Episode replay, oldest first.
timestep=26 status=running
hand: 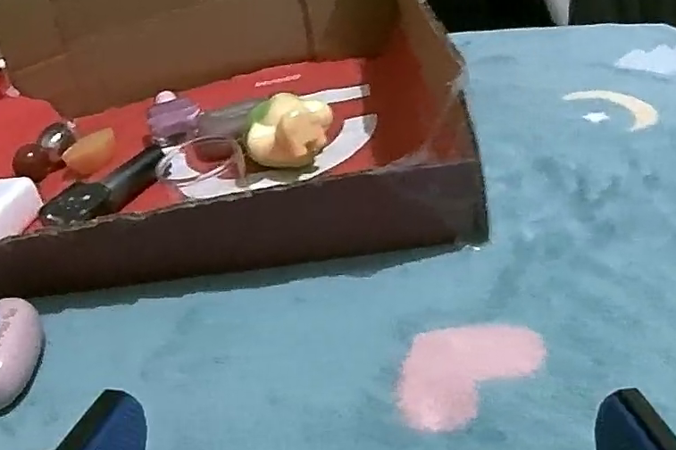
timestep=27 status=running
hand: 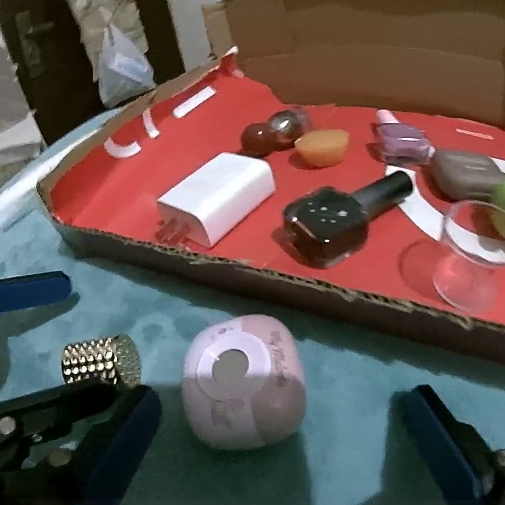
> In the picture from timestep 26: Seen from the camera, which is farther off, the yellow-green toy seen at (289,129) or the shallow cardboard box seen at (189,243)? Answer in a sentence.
When the yellow-green toy seen at (289,129) and the shallow cardboard box seen at (189,243) are compared by camera distance, the farther is the yellow-green toy.
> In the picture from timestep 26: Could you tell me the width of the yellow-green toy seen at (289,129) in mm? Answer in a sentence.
The breadth of the yellow-green toy seen at (289,129) is about 39 mm.
